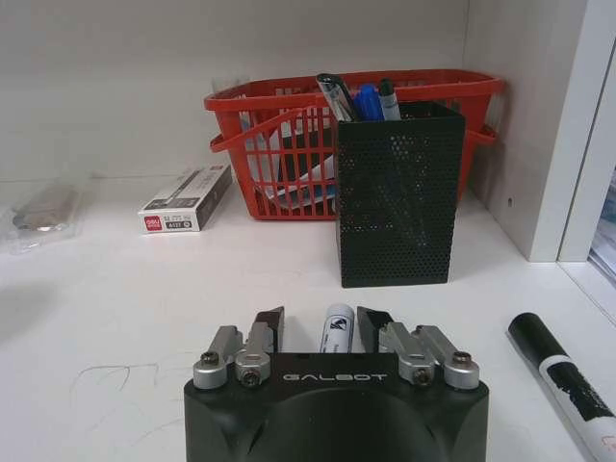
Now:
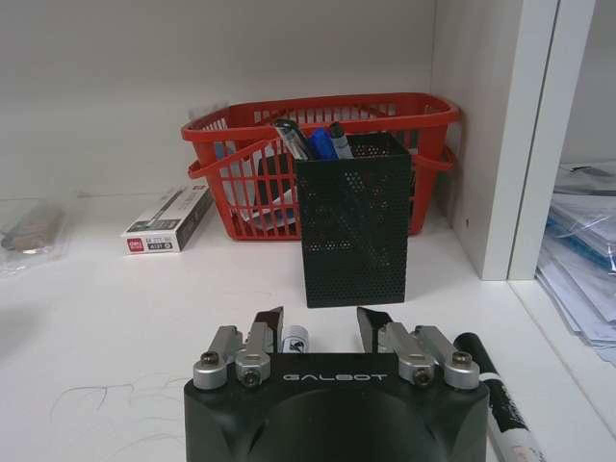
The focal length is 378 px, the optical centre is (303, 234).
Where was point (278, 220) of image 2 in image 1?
[305, 199]
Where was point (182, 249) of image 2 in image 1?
[202, 228]
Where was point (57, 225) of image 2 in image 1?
[70, 204]
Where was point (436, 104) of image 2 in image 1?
[473, 77]
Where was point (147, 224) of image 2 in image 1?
[165, 202]
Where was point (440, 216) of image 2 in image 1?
[473, 197]
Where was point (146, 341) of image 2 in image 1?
[169, 319]
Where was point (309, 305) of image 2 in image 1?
[345, 285]
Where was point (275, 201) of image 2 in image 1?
[303, 177]
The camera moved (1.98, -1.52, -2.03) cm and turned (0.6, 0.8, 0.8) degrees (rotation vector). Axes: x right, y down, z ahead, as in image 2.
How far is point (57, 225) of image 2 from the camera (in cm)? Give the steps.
In image 1: (70, 204)
Lens distortion: small
Corrected for the turn = (70, 204) rotated by (-0.6, -0.8, -0.8) degrees = (62, 211)
Disparity in y = 211 − 225 = -14 px
Pixels from centre = 211 − 234 = -23 px
Depth = (focal length × move down − pixels from centre × move ahead) ÷ disparity = (378 × (-1.52) − (-23) × (-2.03)) ÷ (-14) = (-574.56 − 46.69) ÷ (-14) = -621.25 ÷ (-14) = 44.4 cm
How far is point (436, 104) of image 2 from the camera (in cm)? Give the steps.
In image 1: (473, 77)
Lens distortion: small
Corrected for the turn = (473, 77) rotated by (-0.6, -0.8, -0.8) degrees = (464, 80)
Disparity in x = 464 − 436 = 28 px
Pixels from centre = 464 − 303 = 161 px
Depth = (focal length × move right − pixels from centre × move ahead) ÷ disparity = (378 × 1.98 − 161 × (-2.03)) ÷ 28 = (748.44 − (-326.83)) ÷ 28 = 1075.27 ÷ 28 = 38.4 cm
